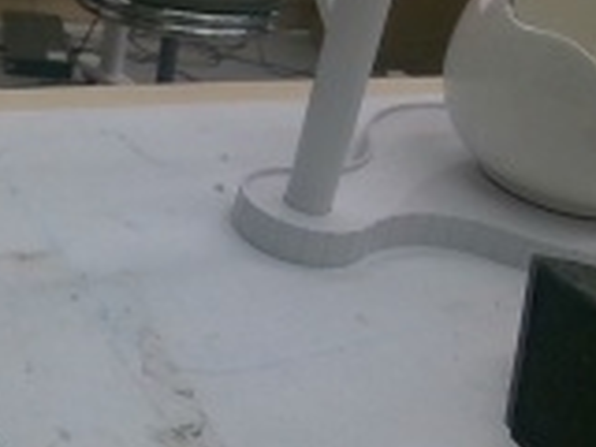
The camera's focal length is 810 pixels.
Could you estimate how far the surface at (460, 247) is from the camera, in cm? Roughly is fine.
37 cm or so.
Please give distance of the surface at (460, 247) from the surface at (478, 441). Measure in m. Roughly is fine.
About 0.13 m.
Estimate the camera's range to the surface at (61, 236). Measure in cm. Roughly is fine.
30 cm, roughly.
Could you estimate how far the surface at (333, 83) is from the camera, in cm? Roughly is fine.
Depth: 32 cm.
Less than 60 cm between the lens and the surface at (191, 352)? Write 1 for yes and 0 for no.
1
